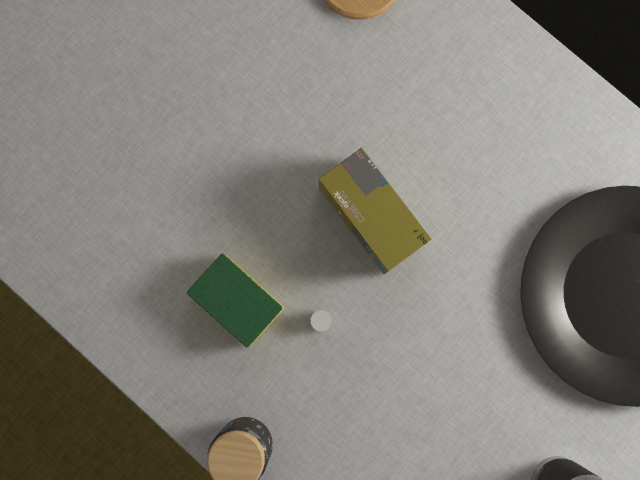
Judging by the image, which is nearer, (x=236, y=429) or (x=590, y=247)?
(x=236, y=429)

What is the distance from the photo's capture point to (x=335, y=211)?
91.0 cm

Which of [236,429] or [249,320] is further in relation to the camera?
[249,320]

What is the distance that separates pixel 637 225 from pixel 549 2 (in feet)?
2.401

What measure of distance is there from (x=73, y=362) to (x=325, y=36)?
1.153 m

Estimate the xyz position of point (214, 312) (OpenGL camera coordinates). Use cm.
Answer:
(-12.4, -8.5, -86.4)

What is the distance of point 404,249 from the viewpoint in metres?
0.834

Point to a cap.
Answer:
(321, 321)

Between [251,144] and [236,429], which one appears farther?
[251,144]

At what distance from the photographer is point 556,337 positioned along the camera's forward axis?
0.882 m

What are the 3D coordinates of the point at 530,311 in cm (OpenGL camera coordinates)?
(25.1, -8.5, -88.0)

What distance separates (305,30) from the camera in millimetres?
932

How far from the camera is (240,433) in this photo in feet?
2.572

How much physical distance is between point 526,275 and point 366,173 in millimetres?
231

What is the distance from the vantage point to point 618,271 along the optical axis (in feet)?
2.940

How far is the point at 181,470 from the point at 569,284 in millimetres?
1151

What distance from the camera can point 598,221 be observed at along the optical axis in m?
0.896

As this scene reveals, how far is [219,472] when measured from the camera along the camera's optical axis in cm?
77.9

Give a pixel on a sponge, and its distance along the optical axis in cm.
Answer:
(235,300), 86.5 cm
